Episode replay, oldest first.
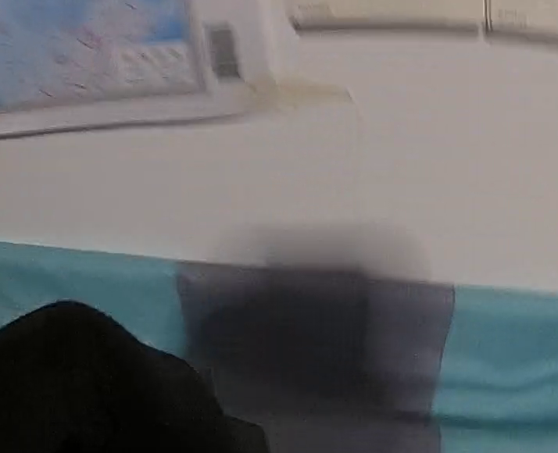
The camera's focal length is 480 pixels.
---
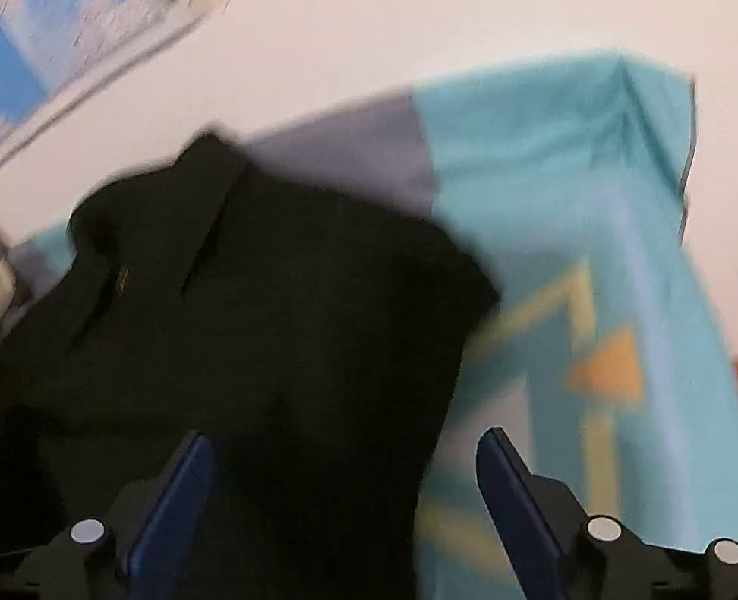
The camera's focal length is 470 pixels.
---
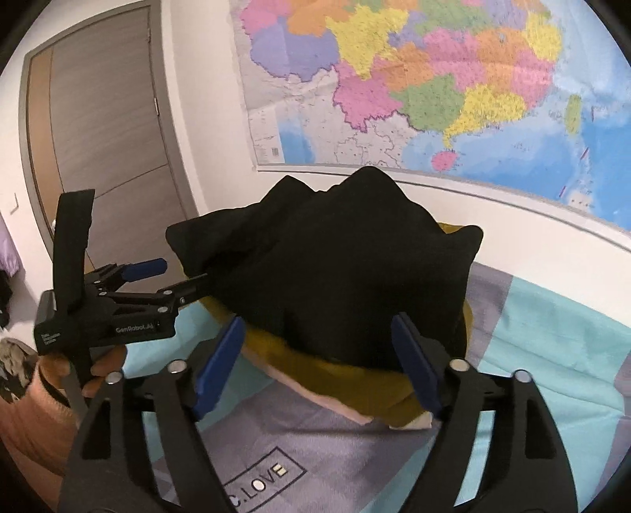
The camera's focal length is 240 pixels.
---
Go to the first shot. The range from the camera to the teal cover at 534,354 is 253mm.
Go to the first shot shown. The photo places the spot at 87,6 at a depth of 207mm.
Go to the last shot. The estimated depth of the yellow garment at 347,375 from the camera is 147mm.
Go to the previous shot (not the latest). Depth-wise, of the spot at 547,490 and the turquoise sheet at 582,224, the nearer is the spot at 547,490.
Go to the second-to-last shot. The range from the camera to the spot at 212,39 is 268mm.
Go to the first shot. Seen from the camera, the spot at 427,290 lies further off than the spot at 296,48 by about 53mm.
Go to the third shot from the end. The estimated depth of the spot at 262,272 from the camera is 276mm.
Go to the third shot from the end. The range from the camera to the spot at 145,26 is 210mm.
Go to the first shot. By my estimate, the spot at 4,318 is 319mm from the camera.
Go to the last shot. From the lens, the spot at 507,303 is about 236mm away.
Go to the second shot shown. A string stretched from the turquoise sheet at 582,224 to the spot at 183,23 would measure 277mm.
